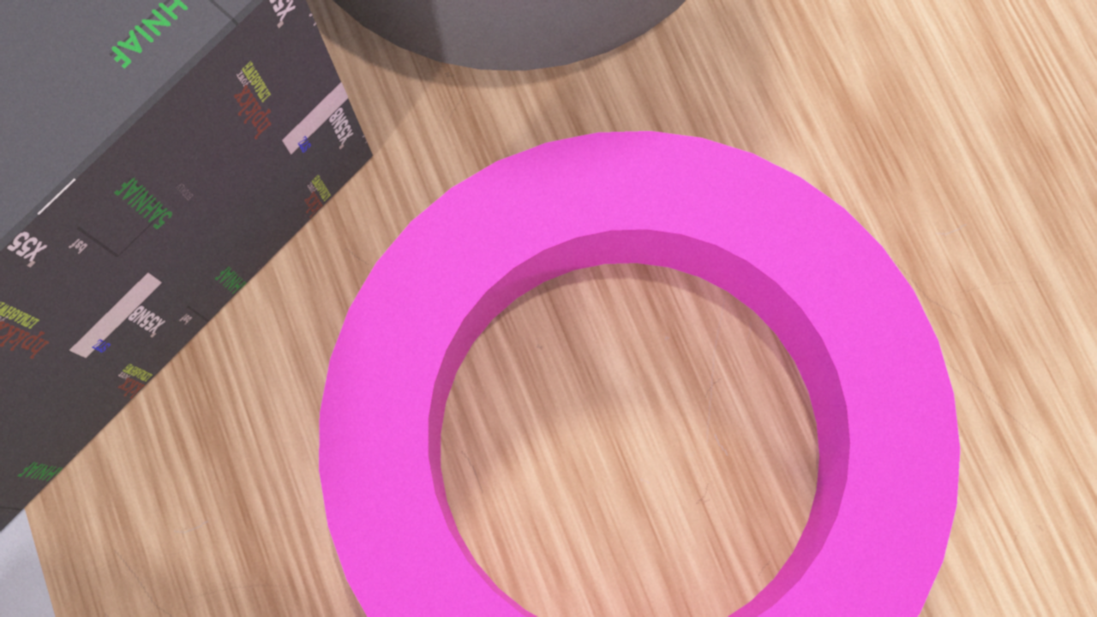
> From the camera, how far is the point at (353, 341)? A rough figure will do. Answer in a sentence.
The point at (353, 341) is at a depth of 21 centimeters.
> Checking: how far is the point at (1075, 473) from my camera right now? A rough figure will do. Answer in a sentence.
Relative to the camera, the point at (1075, 473) sits at a depth of 22 centimeters.
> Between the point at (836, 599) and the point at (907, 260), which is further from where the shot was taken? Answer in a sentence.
Between the point at (907, 260) and the point at (836, 599), the object deeper in the scene is the point at (907, 260).
